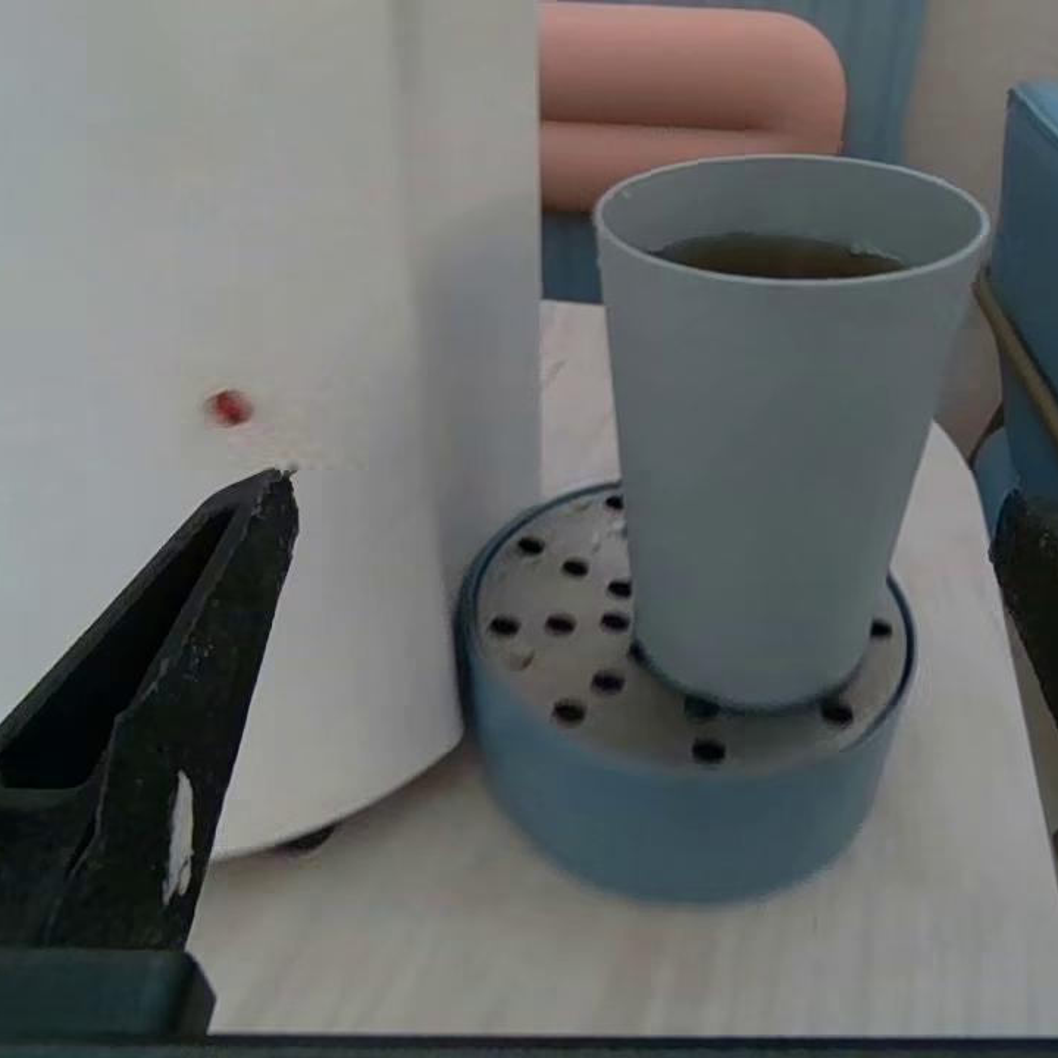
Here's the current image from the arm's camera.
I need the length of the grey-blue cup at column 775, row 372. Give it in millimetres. 134
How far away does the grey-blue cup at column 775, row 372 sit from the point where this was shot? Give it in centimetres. 18.9
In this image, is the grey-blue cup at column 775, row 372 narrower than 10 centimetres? Yes
